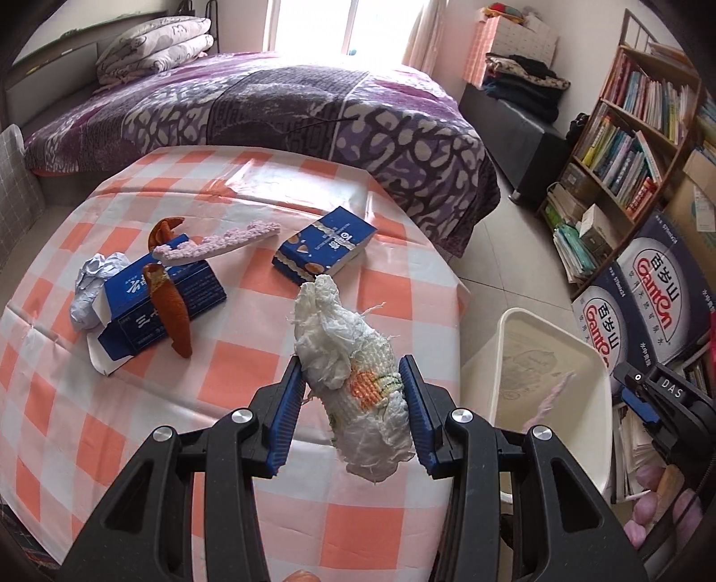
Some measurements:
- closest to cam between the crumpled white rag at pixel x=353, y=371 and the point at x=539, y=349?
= crumpled white rag at pixel x=353, y=371
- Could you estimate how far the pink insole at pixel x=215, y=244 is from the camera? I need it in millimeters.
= 225
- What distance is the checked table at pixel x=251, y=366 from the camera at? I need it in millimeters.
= 206
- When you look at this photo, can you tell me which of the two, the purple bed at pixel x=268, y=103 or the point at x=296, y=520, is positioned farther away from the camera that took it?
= purple bed at pixel x=268, y=103
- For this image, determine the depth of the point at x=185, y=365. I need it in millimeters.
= 193
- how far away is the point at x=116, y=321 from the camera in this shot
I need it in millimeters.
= 167
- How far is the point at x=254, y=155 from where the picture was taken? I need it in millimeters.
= 396
